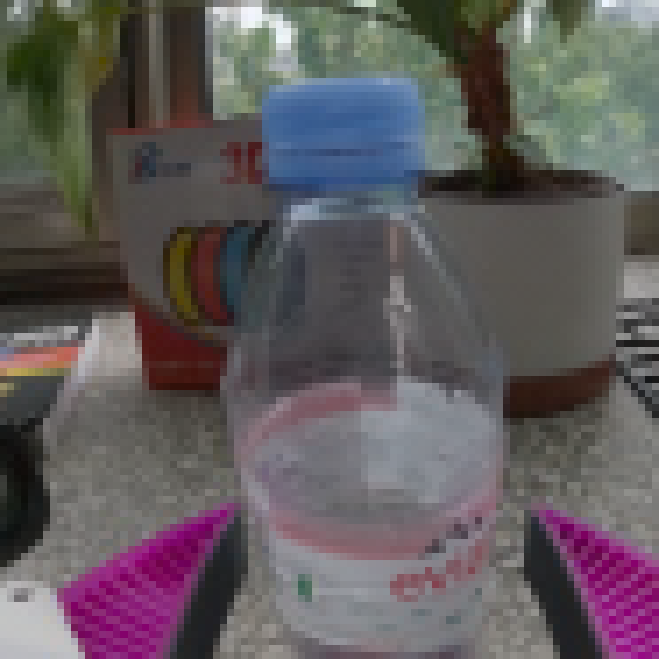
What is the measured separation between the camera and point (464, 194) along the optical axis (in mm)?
433

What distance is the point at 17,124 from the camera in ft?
2.406

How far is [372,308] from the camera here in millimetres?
114

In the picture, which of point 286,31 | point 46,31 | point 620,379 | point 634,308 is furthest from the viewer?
point 286,31

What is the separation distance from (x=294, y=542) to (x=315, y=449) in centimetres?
2.5

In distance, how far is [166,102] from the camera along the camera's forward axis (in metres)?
0.697

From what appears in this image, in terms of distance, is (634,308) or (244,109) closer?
(634,308)

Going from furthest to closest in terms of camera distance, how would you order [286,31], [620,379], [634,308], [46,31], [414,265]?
[286,31] > [634,308] > [620,379] > [46,31] > [414,265]

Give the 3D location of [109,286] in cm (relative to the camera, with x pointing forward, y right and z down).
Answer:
(76.5, -28.4, -5.1)

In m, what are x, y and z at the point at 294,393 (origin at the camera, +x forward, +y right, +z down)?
(0.118, -0.007, 0.012)

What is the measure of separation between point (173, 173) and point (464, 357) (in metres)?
0.367

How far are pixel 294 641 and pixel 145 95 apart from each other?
0.628m

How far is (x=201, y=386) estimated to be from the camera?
0.495 m

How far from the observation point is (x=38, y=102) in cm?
37.6

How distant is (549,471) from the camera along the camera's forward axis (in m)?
0.350

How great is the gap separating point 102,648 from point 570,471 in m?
0.314

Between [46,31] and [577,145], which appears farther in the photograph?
[577,145]

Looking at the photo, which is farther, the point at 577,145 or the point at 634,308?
the point at 577,145

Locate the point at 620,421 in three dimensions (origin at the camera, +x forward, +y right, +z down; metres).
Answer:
(0.392, 0.198, 0.067)

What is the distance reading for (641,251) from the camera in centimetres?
77.4

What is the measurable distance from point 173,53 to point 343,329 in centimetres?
70.3

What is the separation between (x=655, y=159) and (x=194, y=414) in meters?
0.691

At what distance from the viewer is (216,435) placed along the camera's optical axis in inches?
16.82
